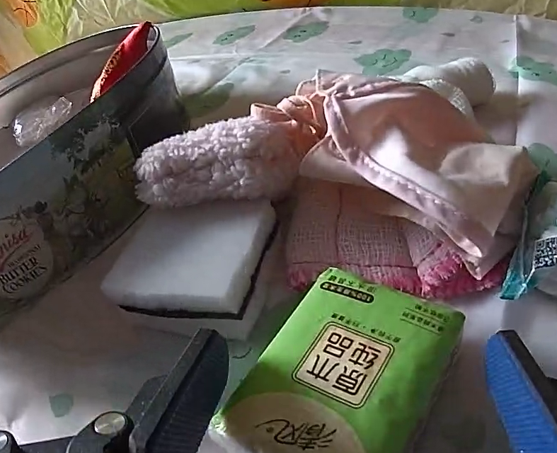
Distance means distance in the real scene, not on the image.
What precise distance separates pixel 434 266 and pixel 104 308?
0.143 m

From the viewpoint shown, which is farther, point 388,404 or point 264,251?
point 264,251

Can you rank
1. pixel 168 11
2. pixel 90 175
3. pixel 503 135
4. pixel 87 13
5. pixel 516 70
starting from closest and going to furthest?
pixel 90 175, pixel 503 135, pixel 516 70, pixel 168 11, pixel 87 13

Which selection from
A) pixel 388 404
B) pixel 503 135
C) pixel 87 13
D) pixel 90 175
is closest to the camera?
pixel 388 404

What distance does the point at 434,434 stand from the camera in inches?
4.50

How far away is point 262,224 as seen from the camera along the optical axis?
0.540ft

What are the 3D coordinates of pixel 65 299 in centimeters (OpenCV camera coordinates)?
(-10.7, 3.5, 19.6)

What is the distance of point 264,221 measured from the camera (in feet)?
0.545

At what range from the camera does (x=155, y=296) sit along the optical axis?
0.151 m

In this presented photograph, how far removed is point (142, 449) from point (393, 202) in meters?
0.120

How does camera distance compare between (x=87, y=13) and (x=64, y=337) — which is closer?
(x=64, y=337)

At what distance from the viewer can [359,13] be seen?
17.10 inches

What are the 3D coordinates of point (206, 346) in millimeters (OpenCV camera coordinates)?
(-18, 29, 104)

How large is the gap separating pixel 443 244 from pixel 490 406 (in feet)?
0.203

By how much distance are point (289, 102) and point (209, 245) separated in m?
0.063

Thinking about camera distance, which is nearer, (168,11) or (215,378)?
(215,378)

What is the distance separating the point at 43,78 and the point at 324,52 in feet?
0.901

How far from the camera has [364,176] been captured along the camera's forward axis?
14.7 centimetres

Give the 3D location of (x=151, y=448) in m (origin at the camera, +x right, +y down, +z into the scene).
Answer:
(-0.025, 0.040, 0.070)

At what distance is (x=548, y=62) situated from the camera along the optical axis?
0.932ft

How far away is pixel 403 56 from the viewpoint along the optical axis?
0.329 meters

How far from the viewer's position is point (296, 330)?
123 millimetres

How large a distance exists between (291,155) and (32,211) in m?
0.124
